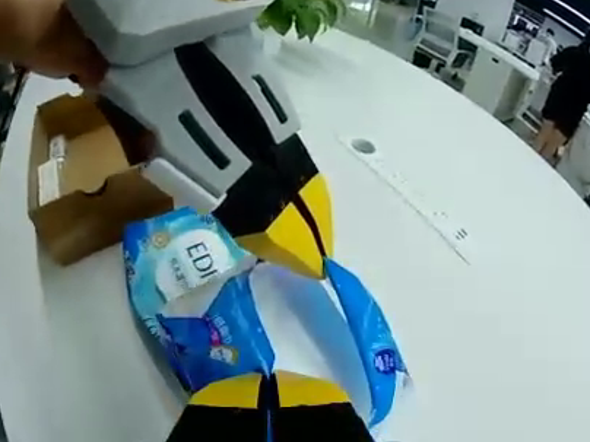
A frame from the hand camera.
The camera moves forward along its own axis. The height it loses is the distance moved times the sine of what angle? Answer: 48°
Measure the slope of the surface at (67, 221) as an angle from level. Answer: 89°
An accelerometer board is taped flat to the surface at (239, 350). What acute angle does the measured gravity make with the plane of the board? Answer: 47°
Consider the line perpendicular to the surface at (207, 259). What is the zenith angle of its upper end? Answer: 4°
